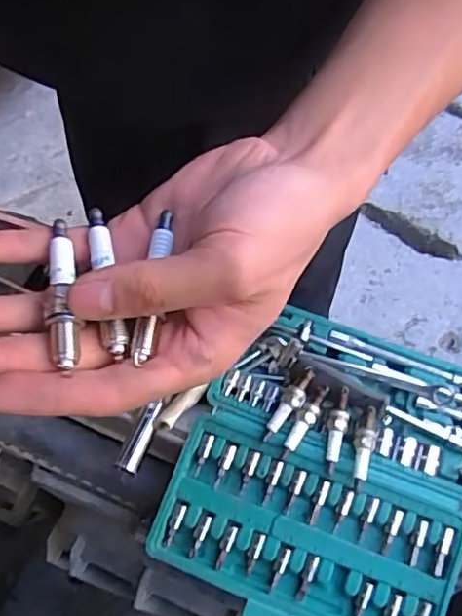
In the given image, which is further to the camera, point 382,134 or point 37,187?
point 37,187

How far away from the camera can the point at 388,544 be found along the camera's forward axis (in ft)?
1.481

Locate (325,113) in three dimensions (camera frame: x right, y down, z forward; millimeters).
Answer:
(45, -93, 293)

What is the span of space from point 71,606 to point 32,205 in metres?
1.300

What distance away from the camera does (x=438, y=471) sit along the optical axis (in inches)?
18.51

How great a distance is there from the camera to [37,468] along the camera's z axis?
0.545 meters

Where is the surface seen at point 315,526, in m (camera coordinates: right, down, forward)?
(0.068, 0.177, 0.457)

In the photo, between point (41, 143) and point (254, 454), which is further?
point (41, 143)

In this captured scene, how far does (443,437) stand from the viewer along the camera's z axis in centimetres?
48.6

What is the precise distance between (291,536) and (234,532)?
0.046 metres

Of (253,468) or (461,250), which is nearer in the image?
(253,468)

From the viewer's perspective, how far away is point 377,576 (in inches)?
17.39

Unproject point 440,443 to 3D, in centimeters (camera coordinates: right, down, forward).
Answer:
(17.4, 11.4, 48.0)

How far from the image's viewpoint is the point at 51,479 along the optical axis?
0.538m

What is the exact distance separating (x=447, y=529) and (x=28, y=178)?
193.6 centimetres

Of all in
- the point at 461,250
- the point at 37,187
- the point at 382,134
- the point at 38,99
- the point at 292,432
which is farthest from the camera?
the point at 38,99

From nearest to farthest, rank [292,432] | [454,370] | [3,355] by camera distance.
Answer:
[3,355] < [292,432] < [454,370]

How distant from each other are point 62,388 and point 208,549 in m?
0.288

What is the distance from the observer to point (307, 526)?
1.491 feet

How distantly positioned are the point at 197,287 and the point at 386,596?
34.1 cm

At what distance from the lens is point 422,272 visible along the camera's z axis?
1747 mm

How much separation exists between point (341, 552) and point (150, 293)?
321mm

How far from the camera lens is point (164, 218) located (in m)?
0.269
